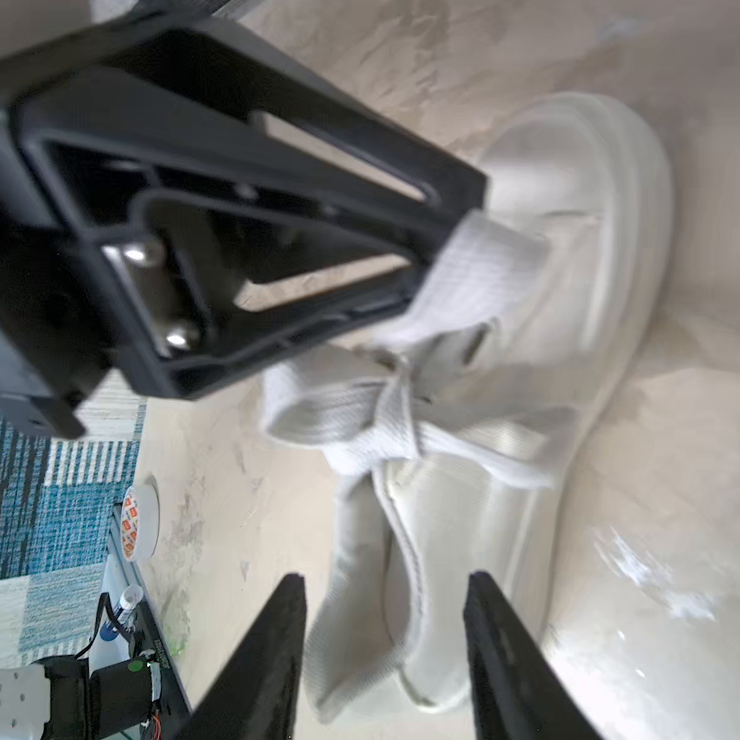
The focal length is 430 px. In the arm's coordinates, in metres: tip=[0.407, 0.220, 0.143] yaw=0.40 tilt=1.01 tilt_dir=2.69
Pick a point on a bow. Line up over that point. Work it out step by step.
Bow: pixel (399, 406)
Spot straight below the gripper: (593, 535)
Offset right in the image ≈ -0.024 m
Offset up in the image ≈ 0.045 m
Image right, in the arm's axes = (cos(yaw), sin(yaw)) = (cos(0.40), sin(0.40)) = (0.921, 0.389)
Image up, in the arm's axes = (-sin(yaw), cos(yaw)) = (-0.389, 0.921)
Move = offset right * image right + offset up * image up = -0.024 * (0.921, 0.389) + 0.045 * (-0.389, 0.921) = (-0.040, 0.032) m
New position = tip + move = (0.407, 0.220) + (-0.040, 0.032) = (0.367, 0.252) m
Length of the move = sqrt((-0.040)^2 + 0.032^2) = 0.051 m
Lined up to begin with (within 0.02 m)? 0.051 >= 0.02, so no
